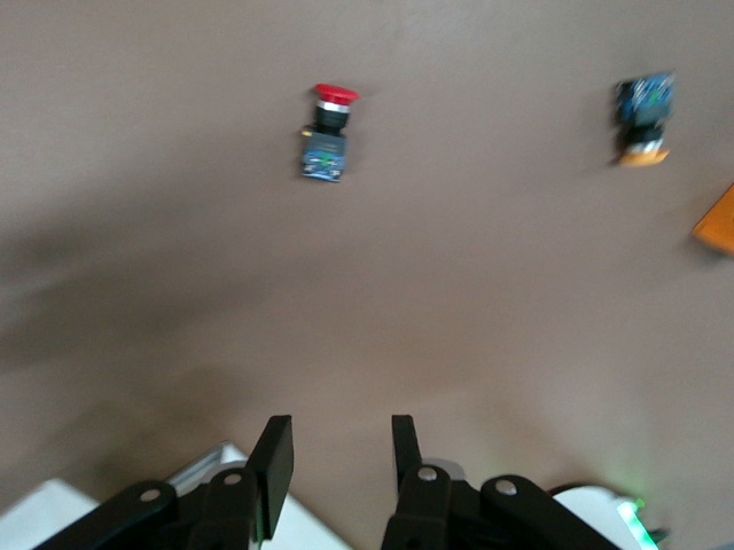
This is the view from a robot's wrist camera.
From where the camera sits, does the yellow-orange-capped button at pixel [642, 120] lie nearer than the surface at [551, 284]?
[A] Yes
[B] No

A

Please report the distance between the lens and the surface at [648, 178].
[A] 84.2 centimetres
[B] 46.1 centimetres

B

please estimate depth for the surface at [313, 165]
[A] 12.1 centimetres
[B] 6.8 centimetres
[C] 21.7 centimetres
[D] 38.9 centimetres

D

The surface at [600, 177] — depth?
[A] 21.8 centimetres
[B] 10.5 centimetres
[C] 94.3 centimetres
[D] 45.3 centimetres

D

